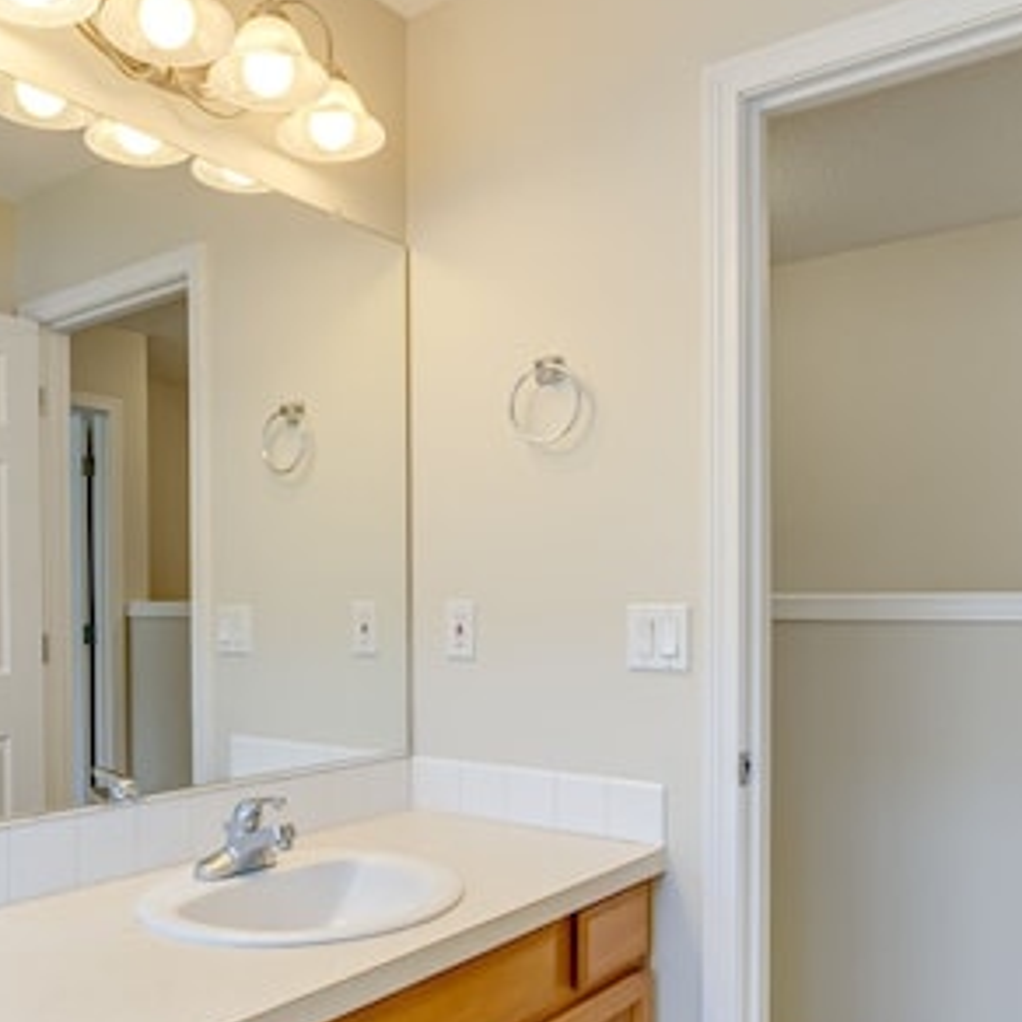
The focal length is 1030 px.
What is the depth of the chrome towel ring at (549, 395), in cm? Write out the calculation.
Endpoints: (549, 355), (549, 449)
Real size ~ 17.6 cm
Size in pixels = 449 - 355 = 94 px
Depth = focal length * real size / size in pixels = 1030 * 17.6 / 94 = 192.9 cm
